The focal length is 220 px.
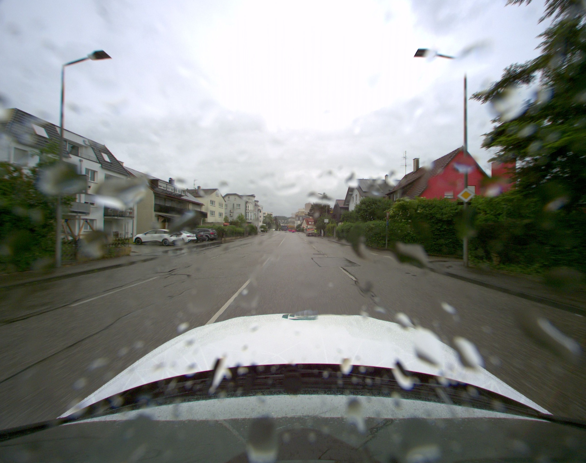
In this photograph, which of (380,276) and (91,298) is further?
(380,276)

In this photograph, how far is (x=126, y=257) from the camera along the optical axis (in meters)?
11.9

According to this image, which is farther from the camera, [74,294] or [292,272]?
[292,272]

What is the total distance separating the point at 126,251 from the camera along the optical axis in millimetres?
13069

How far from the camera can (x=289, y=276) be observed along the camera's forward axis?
23.9 feet

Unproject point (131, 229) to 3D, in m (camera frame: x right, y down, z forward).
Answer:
(-24.07, -0.08, 31.88)

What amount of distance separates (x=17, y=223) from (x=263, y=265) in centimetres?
879

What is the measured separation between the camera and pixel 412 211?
17.8 meters

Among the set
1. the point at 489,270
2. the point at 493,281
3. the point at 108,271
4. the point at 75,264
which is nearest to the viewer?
the point at 493,281

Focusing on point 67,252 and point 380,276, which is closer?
point 380,276

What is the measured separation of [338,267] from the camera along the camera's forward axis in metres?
9.12

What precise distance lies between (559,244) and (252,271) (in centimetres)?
919

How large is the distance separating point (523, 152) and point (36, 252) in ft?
53.8

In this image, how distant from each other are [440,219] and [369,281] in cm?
1395

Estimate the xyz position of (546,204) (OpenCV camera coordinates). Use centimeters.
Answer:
(745, -75, 656)

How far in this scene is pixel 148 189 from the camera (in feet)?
107

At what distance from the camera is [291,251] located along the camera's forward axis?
51.6 feet

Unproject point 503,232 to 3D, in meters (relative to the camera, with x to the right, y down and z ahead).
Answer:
(6.97, 0.06, 7.40)

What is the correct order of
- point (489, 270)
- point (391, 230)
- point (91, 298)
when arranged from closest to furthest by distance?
point (91, 298) < point (489, 270) < point (391, 230)

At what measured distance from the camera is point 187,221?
35.8 m

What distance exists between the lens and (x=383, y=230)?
1896 cm

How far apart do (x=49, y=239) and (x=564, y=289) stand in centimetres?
1676

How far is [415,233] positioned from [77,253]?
24580mm
